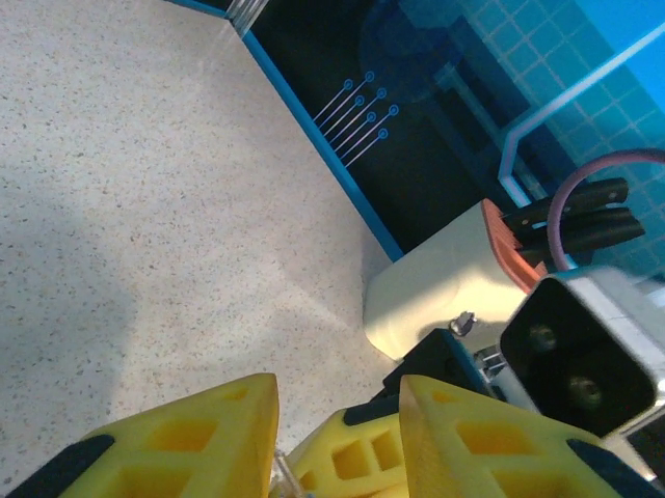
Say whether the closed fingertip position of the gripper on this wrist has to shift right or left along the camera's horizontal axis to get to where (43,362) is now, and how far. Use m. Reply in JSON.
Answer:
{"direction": "left", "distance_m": 0.200}

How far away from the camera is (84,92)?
1.380 feet

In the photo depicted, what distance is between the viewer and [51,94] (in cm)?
39.1

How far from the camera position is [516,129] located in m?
0.60

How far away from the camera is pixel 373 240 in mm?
671

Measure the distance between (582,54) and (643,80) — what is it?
8.1 cm

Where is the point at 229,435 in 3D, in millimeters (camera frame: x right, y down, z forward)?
(-17, 30, 65)

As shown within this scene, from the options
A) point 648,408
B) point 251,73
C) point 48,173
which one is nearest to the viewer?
point 648,408

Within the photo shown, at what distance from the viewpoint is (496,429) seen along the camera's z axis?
70mm

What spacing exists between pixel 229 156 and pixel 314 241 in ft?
0.52

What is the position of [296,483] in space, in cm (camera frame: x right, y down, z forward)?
(-1.0, 6.5, 11.1)

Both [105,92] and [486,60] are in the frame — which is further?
[486,60]

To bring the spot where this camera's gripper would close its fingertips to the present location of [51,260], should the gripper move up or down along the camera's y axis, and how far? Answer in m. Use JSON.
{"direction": "up", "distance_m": 0.024}

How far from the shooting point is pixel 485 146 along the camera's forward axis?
624 mm

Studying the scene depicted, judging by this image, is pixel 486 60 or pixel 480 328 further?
pixel 486 60

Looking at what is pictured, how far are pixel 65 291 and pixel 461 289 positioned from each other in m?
0.37

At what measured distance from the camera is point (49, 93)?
0.39 m

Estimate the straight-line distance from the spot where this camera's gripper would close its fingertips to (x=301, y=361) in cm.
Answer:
35.1

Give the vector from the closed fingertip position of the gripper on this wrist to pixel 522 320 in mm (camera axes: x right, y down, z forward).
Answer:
(60, -11, 37)

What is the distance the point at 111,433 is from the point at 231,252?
387mm

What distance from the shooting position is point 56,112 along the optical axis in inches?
15.13

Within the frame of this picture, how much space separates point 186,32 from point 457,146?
458 millimetres

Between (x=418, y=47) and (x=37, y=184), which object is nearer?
(x=37, y=184)

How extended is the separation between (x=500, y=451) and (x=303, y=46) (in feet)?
2.60

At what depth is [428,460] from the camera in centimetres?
6.8

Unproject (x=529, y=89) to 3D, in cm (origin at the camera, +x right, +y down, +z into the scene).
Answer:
(28.3, -22.8, 57.5)

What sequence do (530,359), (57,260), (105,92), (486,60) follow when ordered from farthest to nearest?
(486,60) → (105,92) → (57,260) → (530,359)
